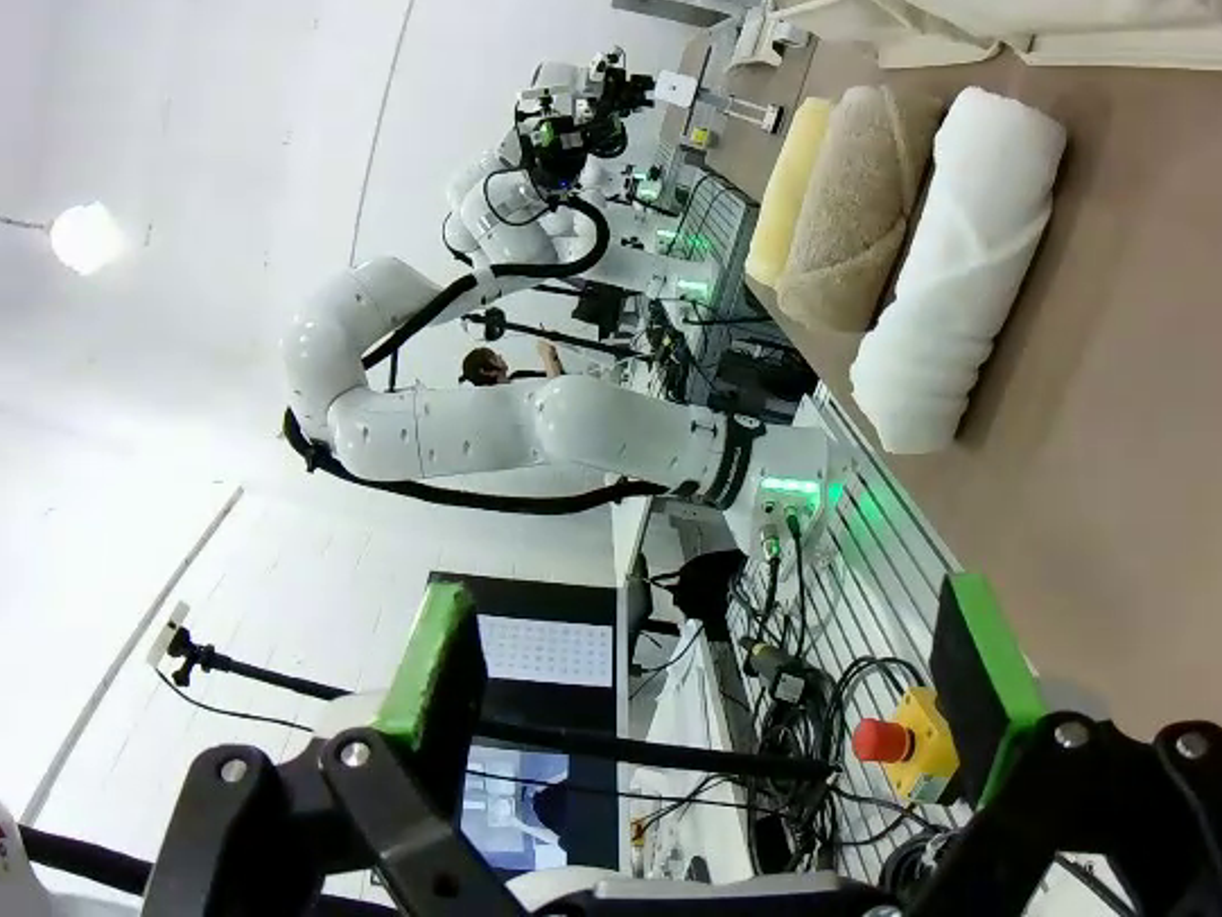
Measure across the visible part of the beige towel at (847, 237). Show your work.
Actual size ≈ 20.2 cm
Endpoints: (819, 326), (893, 94)
Apparent size = sqrt((893 - 819)^2 + (326 - 94)^2) = 244 px
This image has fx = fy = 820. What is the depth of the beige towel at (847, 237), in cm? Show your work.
Distance = focal length * actual size / apparent size = 820 * 20.2 / 244 = 67.9 cm
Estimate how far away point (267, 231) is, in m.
4.398
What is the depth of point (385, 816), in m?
0.078
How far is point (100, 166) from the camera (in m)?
3.912
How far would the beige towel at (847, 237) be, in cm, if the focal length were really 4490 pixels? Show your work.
Distance = focal length * actual size / apparent size = 4490 * 20.2 / 244 = 371.7 cm
